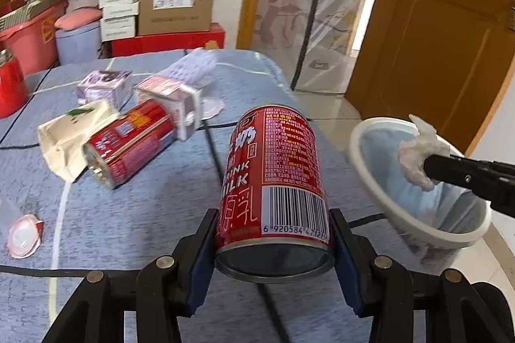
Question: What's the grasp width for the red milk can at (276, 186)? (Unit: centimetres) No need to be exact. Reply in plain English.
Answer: In reality, the red milk can at (276, 186) is 4 cm wide.

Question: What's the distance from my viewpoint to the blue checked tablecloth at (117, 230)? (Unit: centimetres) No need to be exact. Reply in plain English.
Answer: The depth of the blue checked tablecloth at (117, 230) is 16 cm.

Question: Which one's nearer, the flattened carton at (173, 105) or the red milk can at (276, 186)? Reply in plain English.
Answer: The nearer to the camera, of the flattened carton at (173, 105) and the red milk can at (276, 186), is the red milk can.

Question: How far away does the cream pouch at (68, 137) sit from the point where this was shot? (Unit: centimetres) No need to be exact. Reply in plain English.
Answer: The cream pouch at (68, 137) sits 19 cm from the camera.

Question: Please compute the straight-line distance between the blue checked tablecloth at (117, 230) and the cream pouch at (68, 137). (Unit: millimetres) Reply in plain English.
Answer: The real-world distance between the blue checked tablecloth at (117, 230) and the cream pouch at (68, 137) is approximately 117 mm.

